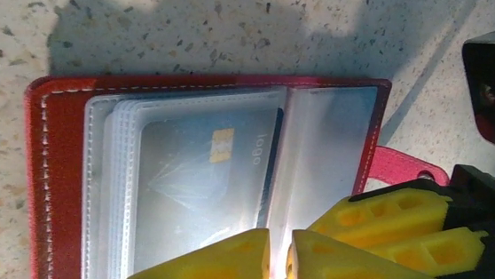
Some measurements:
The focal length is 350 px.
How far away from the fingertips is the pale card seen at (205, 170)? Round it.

3 cm.

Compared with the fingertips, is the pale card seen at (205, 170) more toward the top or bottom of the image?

Top.

